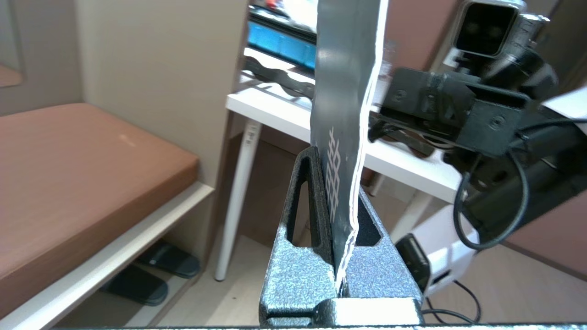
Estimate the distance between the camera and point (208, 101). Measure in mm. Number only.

767

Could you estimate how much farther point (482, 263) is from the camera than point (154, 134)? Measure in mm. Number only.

794

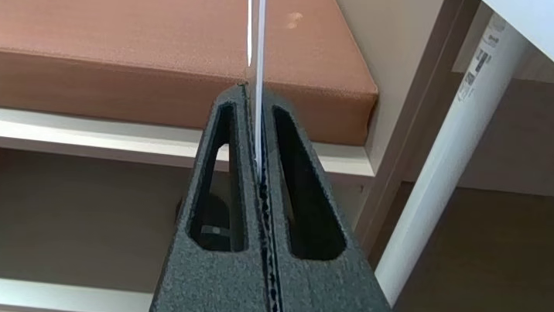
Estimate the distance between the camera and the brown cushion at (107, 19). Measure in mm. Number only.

645

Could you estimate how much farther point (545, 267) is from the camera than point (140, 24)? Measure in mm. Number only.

524

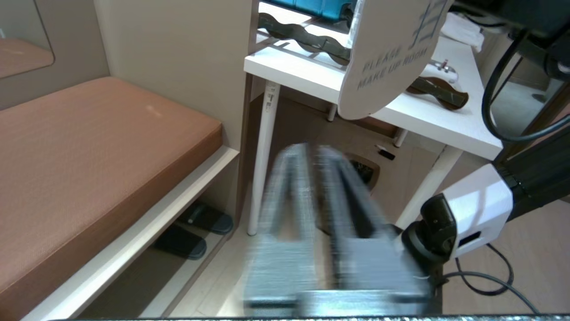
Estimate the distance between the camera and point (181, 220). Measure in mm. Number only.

1032

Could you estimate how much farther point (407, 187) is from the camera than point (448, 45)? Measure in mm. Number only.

485

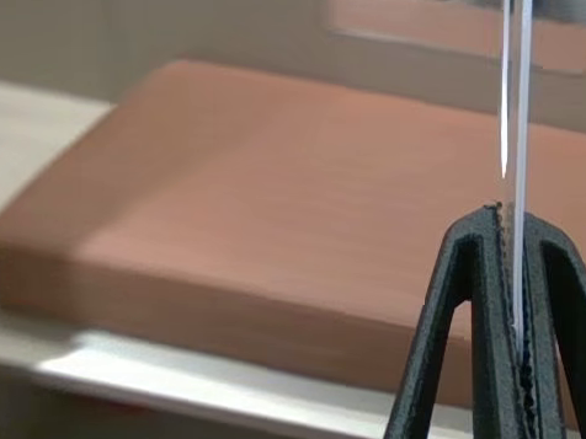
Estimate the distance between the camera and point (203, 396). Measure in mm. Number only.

701

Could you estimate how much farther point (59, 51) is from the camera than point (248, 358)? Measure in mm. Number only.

399

